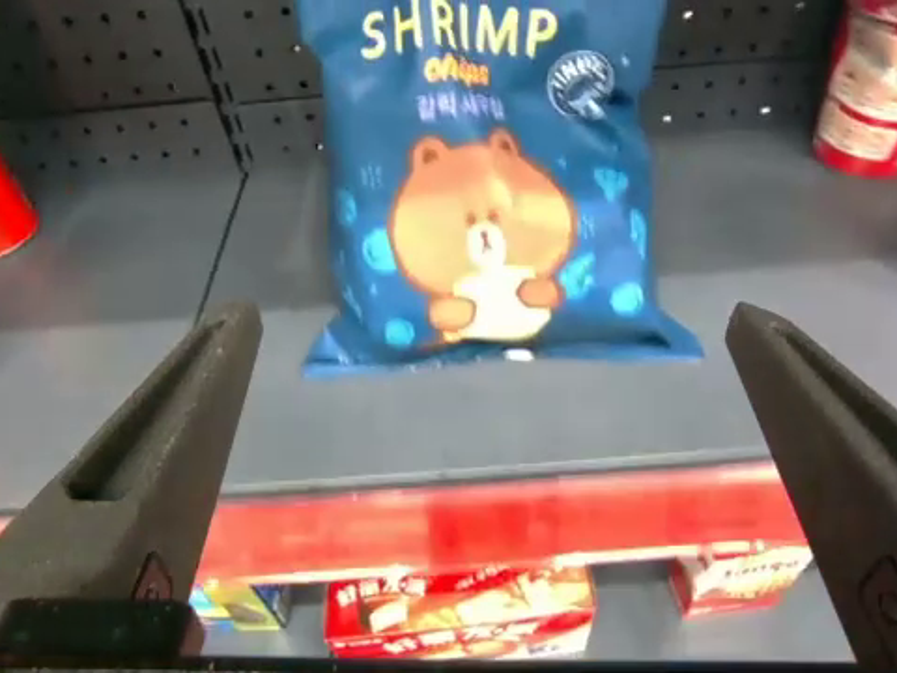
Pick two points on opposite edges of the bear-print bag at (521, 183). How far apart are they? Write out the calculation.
Actual size ≈ 15.6 cm
Edges: (331, 187), (651, 181)
Size in pixels = √((651 - 331)² + (187 - 181)²) = 320 px
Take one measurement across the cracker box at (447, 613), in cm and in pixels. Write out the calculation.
Actual size ≈ 23.3 cm
Edges: (326, 613), (593, 613)
Size in pixels = 593 - 326 = 267 px
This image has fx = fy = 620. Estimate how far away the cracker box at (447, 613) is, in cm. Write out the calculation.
Depth = focal length × actual size / size in pixels = 620 × 23.3 / 267 = 54.1 cm
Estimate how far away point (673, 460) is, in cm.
28.7
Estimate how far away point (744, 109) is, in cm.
46.4
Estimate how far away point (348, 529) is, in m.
0.286
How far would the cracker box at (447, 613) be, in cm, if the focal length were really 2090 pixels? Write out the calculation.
Depth = focal length × actual size / size in pixels = 2090 × 23.3 / 267 = 182.4 cm
